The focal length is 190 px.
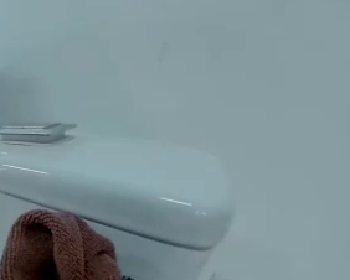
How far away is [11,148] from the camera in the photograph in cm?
11.9

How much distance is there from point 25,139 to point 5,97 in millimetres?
305

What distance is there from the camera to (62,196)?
0.278 feet

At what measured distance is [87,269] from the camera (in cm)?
6.1

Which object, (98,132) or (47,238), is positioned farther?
(98,132)

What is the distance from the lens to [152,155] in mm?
140

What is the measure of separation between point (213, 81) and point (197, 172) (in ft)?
0.61

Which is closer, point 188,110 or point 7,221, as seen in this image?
point 7,221

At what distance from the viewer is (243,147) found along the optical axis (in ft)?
0.93

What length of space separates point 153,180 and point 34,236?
6.6cm

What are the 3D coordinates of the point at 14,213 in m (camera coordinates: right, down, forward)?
(-0.115, 0.050, 0.095)

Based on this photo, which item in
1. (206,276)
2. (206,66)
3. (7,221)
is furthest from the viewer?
(206,276)

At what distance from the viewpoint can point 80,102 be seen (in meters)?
0.30

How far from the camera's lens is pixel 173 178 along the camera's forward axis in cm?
10.5

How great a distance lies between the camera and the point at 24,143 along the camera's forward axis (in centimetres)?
13.3

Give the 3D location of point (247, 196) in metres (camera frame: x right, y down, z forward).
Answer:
(0.112, 0.077, 0.291)

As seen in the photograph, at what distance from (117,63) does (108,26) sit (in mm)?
62

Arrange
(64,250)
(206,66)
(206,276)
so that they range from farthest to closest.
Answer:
(206,276) > (206,66) > (64,250)

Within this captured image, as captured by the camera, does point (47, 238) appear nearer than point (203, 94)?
Yes

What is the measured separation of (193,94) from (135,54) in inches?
3.89

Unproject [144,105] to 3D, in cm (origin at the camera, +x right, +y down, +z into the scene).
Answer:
(-4.2, -5.1, 28.9)

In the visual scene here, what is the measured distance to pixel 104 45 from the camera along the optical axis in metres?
0.28

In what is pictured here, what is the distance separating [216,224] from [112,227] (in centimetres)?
5.1
